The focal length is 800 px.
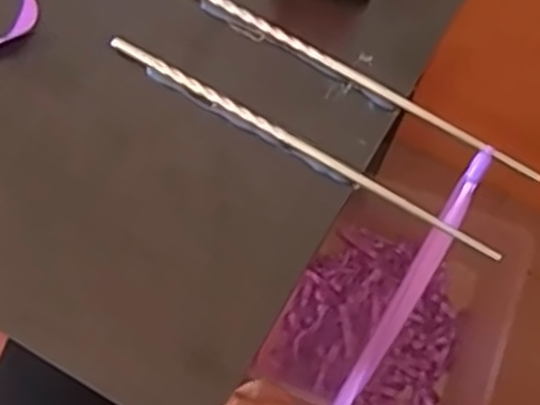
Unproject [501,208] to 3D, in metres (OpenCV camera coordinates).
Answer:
(0.359, 0.009, 1.240)

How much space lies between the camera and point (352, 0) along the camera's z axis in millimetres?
445

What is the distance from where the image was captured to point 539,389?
125.6 centimetres

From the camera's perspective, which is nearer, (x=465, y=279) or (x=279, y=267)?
(x=279, y=267)

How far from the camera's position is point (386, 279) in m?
1.137

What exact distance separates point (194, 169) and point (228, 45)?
72 mm

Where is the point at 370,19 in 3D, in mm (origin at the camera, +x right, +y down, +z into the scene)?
(55, -99, 437)

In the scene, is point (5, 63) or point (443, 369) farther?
point (443, 369)

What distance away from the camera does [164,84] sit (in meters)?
0.417

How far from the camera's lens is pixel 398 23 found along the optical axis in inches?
17.16

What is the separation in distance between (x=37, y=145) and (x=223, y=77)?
10.2cm

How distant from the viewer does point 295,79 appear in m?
0.421

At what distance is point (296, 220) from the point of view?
1.303ft

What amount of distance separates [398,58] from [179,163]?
129 mm

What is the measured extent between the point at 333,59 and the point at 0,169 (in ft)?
0.589

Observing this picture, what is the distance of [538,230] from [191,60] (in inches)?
36.52

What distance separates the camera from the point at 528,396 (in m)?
1.264

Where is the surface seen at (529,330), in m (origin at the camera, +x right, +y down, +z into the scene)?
(0.408, 0.202, 1.254)

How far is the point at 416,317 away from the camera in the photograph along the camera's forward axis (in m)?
1.112

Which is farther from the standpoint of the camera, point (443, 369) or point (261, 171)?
point (443, 369)

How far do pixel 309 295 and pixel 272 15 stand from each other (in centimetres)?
76.1
